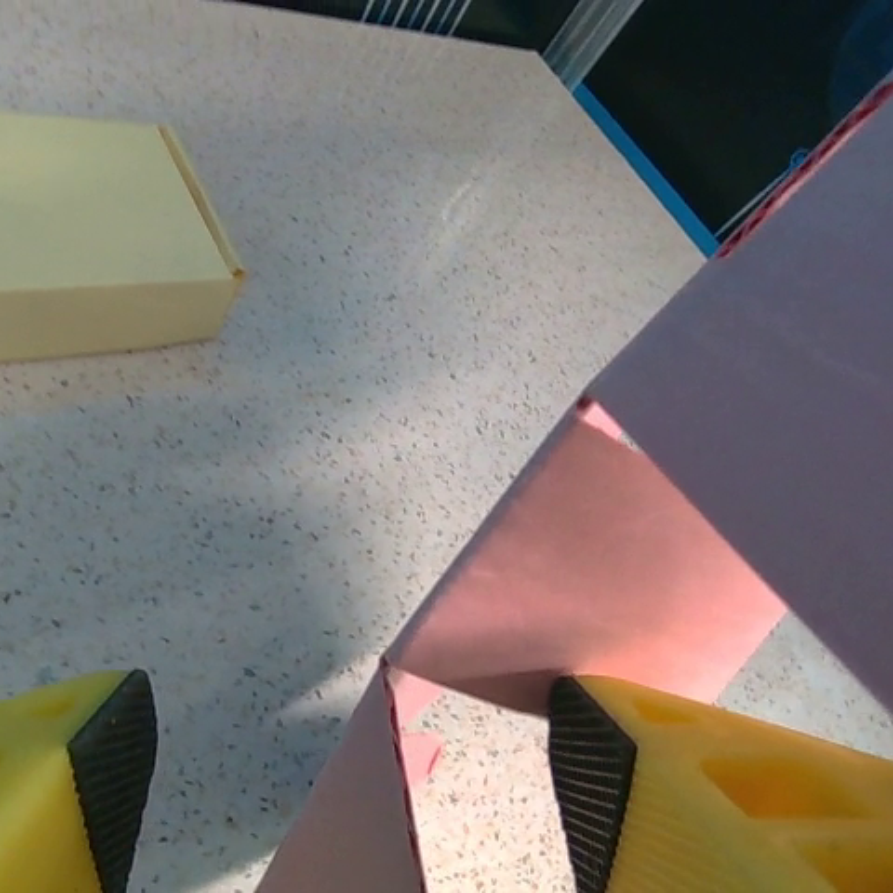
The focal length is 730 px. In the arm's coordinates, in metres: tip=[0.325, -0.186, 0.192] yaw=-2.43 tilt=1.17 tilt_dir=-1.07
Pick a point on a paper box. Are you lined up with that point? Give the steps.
Paper box: at (0, 237)
Spot straight below the gripper: (100, 867)
Error right in the picture: about -0.091 m
Error up in the picture: about 0.202 m
Picture right, in the arm's axes = (cos(yaw), sin(yaw)) = (cos(-2.43), sin(-2.43)) = (-0.757, -0.653)
Picture up, in the arm's axes = (-sin(yaw), cos(yaw)) = (0.653, -0.757)
Move = error right * picture right + error up * picture up = -0.091 * (-0.757, -0.653) + 0.202 * (0.653, -0.757) = (0.201, -0.093) m
Target = tip + move = (0.325, -0.186) + (0.201, -0.093) = (0.526, -0.279) m
Length of the move = sqrt(0.201^2 + (-0.093)^2) = 0.221 m
Lined up (within 0.02 m)? 0.221 >= 0.02, so no
